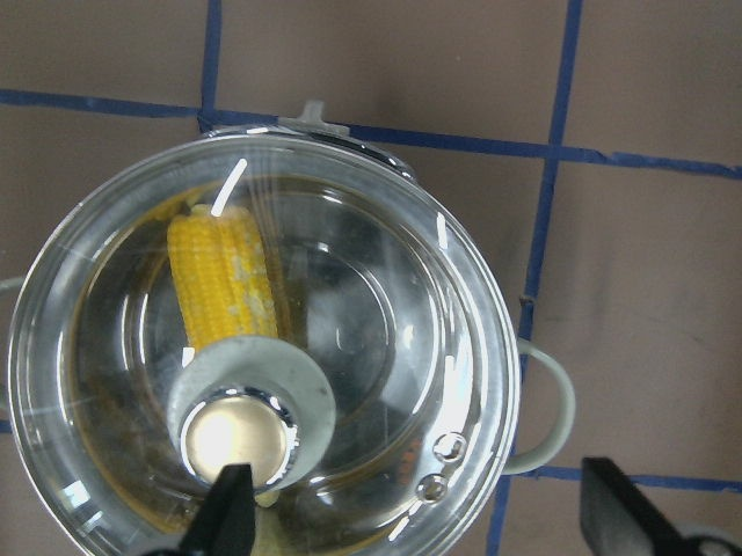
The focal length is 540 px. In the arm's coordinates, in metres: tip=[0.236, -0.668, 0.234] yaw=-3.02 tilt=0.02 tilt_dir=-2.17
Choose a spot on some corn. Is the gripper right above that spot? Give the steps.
Corn: pixel (215, 251)
Going straight down, the gripper lands at: (389, 351)
Error right in the image: about -0.094 m
Error up in the image: about 0.064 m
Image right, in the arm's axes = (cos(yaw), sin(yaw)) = (cos(-3.02), sin(-3.02)) = (-0.993, -0.121)
Image up, in the arm's axes = (-sin(yaw), cos(yaw)) = (0.121, -0.993)
Move = error right * image right + error up * image up = -0.094 * (-0.993, -0.121) + 0.064 * (0.121, -0.993) = (0.101, -0.052) m
New position = tip + move = (0.236, -0.668) + (0.101, -0.052) = (0.337, -0.720) m
Distance to move = sqrt(0.101^2 + (-0.052)^2) = 0.114 m
Lined up (within 0.02 m)? 0.114 >= 0.02, so no
